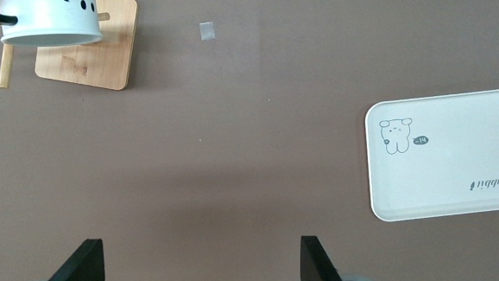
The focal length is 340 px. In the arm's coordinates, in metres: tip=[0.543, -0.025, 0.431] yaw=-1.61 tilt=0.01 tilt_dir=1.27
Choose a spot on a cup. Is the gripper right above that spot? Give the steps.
Cup: pixel (47, 3)
Going straight down, the gripper lands at: (221, 132)
Gap right in the image ≈ -0.148 m
Gap up in the image ≈ 0.156 m
Image right, in the arm's axes = (cos(yaw), sin(yaw)) = (cos(-1.61), sin(-1.61)) = (-0.039, -0.999)
Image up, in the arm's axes = (-sin(yaw), cos(yaw)) = (0.999, -0.039)
Move = gap right × image right + gap up × image up = -0.148 × (-0.039, -0.999) + 0.156 × (0.999, -0.039) = (0.162, 0.142) m
New position = tip + move = (0.543, -0.025) + (0.162, 0.142) = (0.705, 0.117) m
Length of the move = √(0.162² + 0.142²) = 0.215 m
Lined up (within 0.02 m)? 0.215 ≥ 0.02, so no
